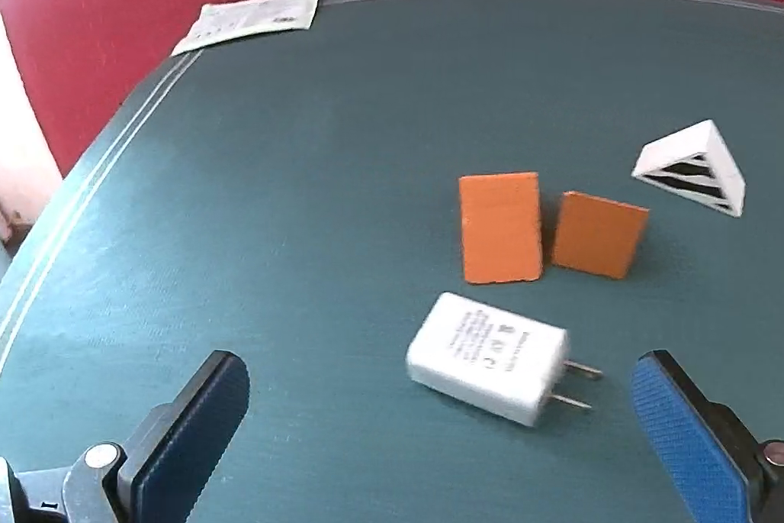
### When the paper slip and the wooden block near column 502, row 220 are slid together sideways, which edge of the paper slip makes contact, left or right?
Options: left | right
right

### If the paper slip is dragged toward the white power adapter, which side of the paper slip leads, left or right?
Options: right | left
right

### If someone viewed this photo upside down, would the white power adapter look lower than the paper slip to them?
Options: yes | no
no

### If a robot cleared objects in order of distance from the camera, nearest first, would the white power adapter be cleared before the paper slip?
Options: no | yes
yes

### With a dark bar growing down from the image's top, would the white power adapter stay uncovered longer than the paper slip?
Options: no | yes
yes

